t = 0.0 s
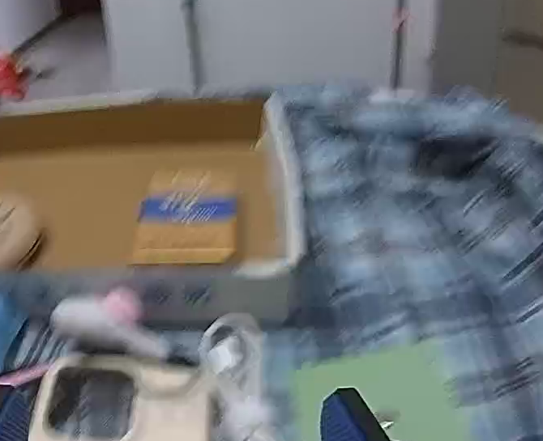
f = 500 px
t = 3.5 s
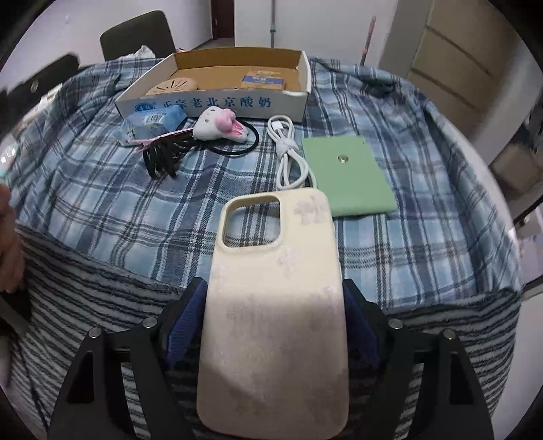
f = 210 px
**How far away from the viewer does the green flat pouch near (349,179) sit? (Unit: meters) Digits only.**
0.162

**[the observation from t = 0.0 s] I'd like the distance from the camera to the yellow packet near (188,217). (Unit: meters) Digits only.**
0.275

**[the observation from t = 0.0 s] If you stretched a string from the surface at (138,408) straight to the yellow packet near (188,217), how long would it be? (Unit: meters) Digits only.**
0.120

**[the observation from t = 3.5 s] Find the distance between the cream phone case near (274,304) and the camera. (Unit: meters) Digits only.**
0.100

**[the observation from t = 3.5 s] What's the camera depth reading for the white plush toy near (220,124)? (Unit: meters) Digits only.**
0.172

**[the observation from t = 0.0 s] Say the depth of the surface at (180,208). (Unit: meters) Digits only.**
0.282

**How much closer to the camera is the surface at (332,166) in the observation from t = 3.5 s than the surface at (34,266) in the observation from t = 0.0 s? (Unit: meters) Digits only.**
0.092

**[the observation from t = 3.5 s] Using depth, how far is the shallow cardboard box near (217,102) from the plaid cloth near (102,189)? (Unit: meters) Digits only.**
0.153

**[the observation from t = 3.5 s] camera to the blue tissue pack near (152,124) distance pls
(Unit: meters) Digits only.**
0.169

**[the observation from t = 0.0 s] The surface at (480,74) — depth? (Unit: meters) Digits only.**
1.043

